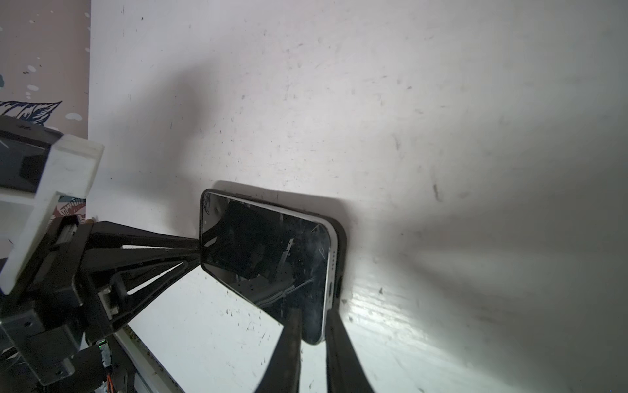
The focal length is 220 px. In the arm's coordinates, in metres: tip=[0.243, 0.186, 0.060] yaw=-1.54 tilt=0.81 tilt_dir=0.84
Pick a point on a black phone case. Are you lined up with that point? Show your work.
Black phone case: pixel (340, 244)
Spot straight below the gripper: (357, 287)
Offset right in the picture ~ -0.008 m
Offset up in the picture ~ 0.023 m
Picture right, in the arm's axes = (cos(yaw), sin(yaw)) = (cos(-1.54), sin(-1.54)) = (0.031, -1.000)
Picture up, in the arm's axes = (-sin(yaw), cos(yaw)) = (1.000, 0.031)
Move = offset right * picture right + offset up * picture up = -0.008 * (0.031, -1.000) + 0.023 * (1.000, 0.031) = (0.023, 0.009) m
Target = tip + move = (0.243, 0.186) + (0.023, 0.009) = (0.266, 0.195) m
Distance to move = sqrt(0.023**2 + 0.009**2) = 0.025 m
Lined up (within 0.02 m)? 0.025 >= 0.02, so no
